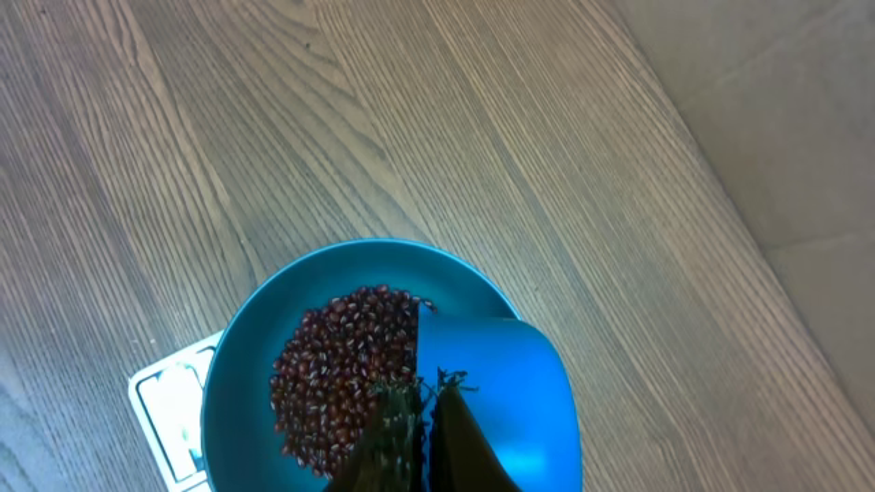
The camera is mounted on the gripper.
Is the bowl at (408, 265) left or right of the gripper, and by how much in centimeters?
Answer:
That's 1.6 cm left.
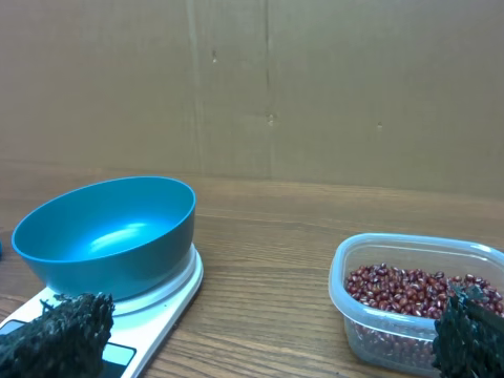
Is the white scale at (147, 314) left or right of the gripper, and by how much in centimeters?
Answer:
That's 12.5 cm left.
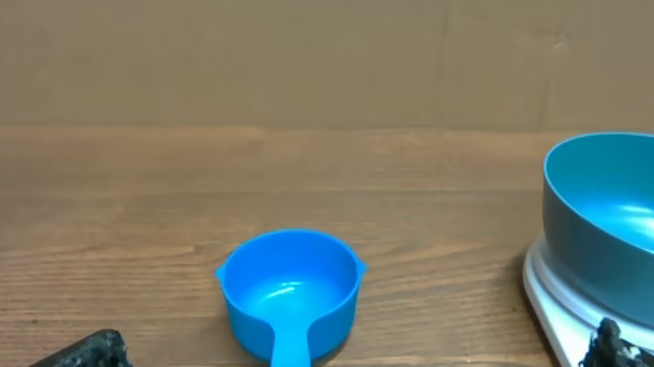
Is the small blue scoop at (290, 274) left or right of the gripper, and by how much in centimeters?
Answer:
That's 5.4 cm left.
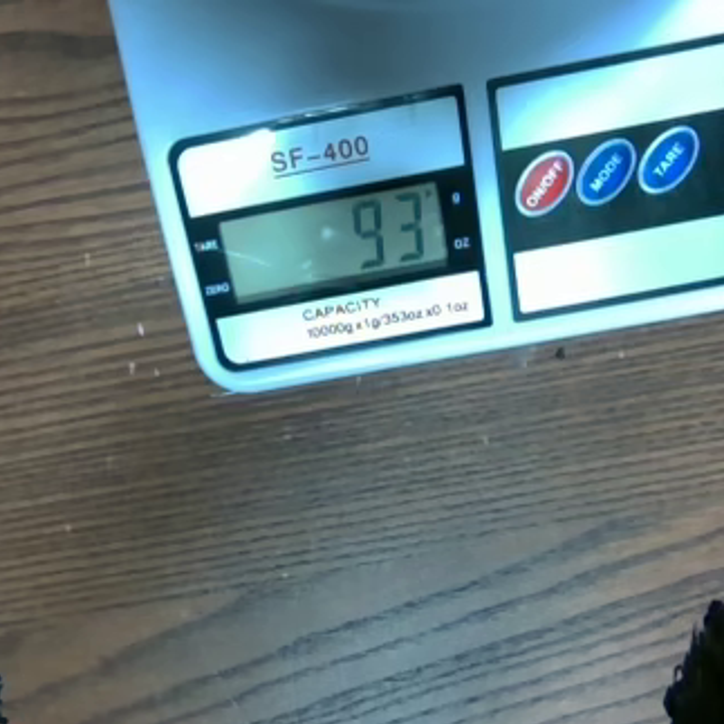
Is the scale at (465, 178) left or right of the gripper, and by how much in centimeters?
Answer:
That's 2.7 cm right.
